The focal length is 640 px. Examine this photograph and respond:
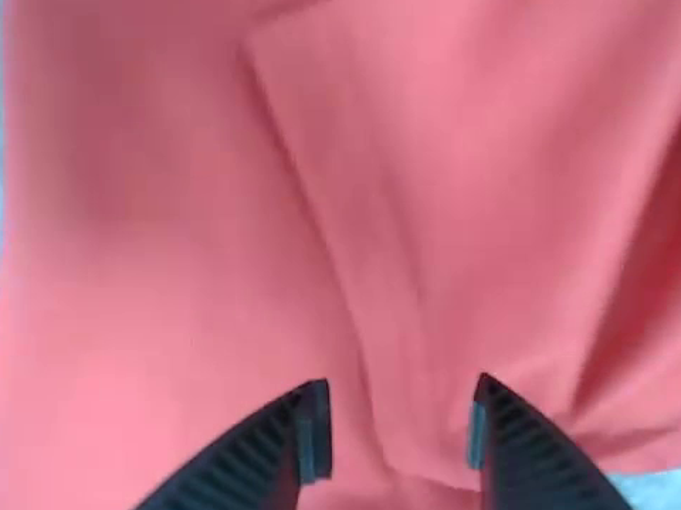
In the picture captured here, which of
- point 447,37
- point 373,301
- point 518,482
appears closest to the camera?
point 518,482

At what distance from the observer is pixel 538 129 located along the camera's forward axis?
141mm

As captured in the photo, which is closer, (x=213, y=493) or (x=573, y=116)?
(x=213, y=493)

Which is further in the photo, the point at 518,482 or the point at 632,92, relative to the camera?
the point at 632,92

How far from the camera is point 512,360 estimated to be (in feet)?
0.522

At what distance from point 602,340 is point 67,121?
13.6 cm

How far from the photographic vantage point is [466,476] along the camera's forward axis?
0.171 metres

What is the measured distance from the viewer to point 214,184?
0.492 ft

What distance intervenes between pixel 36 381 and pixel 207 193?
0.071 m

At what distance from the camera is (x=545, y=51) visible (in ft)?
0.447

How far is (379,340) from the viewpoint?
0.160m

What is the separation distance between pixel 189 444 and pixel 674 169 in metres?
0.139

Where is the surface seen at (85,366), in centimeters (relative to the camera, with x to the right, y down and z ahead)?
(-6.6, 2.9, 16.8)

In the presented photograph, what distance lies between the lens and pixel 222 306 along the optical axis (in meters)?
0.160

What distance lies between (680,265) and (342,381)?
87 millimetres

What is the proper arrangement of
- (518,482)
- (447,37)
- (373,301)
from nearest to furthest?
1. (518,482)
2. (447,37)
3. (373,301)

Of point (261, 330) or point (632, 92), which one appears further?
point (261, 330)

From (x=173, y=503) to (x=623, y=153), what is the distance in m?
0.116

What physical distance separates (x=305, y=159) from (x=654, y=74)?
77 mm

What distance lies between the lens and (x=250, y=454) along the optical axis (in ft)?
0.351

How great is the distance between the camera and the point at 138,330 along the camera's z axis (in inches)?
6.43

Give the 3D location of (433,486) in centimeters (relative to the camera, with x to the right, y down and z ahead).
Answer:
(2.6, 6.4, 17.2)

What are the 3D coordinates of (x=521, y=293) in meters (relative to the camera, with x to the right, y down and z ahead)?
(0.044, 0.009, 0.154)
